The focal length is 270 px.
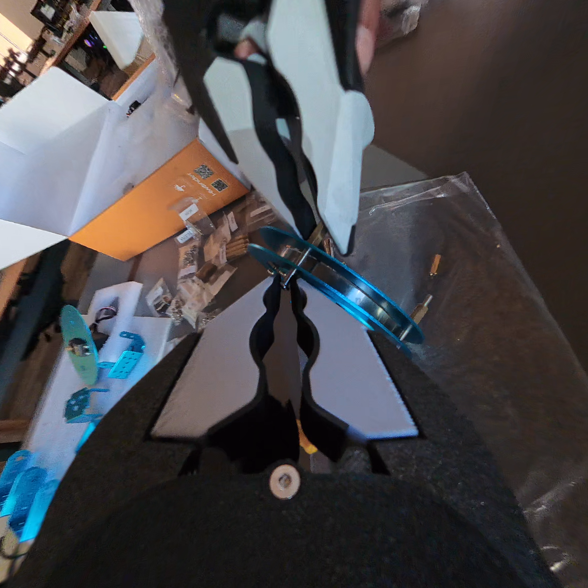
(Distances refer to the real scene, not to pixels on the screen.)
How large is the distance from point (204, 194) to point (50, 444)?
0.44 metres

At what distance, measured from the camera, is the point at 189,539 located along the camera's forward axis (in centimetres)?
4.2

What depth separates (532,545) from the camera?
0.152 feet

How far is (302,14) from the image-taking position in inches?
3.93

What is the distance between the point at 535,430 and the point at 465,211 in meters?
0.15

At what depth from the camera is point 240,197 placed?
1.193 ft

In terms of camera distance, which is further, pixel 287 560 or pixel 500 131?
pixel 500 131

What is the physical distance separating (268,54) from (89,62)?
5.54 meters

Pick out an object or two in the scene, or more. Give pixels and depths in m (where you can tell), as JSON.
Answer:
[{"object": "dark table", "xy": [528, 100], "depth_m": 0.217}, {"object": "clear plastic bag", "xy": [458, 260]}, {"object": "blue double-disc assembly", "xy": [334, 284], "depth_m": 0.127}]

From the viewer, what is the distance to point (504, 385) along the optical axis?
16.6 centimetres

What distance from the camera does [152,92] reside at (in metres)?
0.52

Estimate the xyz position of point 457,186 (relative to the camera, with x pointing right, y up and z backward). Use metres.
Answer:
(0.128, 0.083, -0.222)

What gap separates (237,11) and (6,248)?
535 mm

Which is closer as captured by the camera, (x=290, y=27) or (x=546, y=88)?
(x=290, y=27)

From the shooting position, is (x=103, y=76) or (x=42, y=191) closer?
(x=42, y=191)

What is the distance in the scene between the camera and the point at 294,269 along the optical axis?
0.419ft

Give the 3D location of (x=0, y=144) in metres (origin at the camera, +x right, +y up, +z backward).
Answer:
(-0.648, 0.327, -0.607)

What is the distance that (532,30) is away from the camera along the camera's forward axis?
9.24 inches
